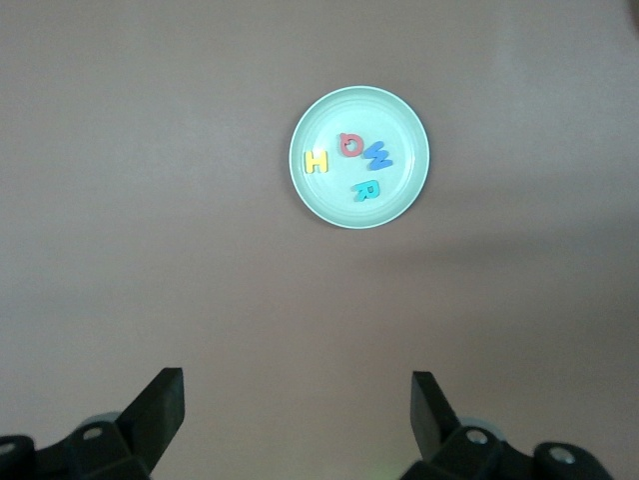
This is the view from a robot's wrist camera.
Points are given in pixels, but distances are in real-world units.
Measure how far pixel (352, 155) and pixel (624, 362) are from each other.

~55.7 centimeters.

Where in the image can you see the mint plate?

(329, 206)

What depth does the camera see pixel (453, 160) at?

~57.4 centimeters.

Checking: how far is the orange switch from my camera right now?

Not in frame.

